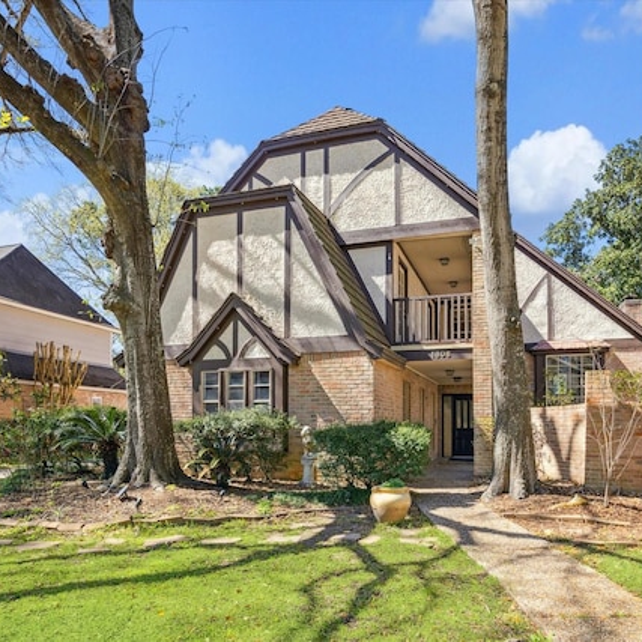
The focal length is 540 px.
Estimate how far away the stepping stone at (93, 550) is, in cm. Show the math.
Edge pixels: (77, 551), (110, 549)
Physical size ~ 36.4 cm
Size in pixels = sqrt((110 - 77)**2 + (551 - 549)**2) = 33 px
Depth = focal length * physical size / size in pixels = 540 * 36.4 / 33 = 595.6 cm
